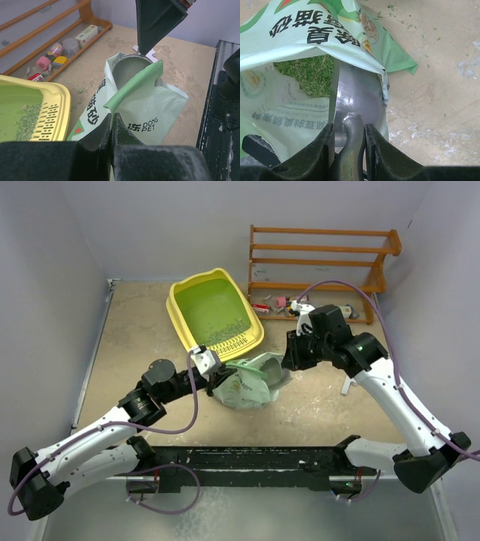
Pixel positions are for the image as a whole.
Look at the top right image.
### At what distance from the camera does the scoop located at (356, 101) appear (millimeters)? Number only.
156

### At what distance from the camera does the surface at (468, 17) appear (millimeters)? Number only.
328

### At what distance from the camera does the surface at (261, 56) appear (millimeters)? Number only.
171

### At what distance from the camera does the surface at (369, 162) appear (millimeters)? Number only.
116

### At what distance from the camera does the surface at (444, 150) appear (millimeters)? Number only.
362

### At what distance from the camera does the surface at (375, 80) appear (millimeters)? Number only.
174

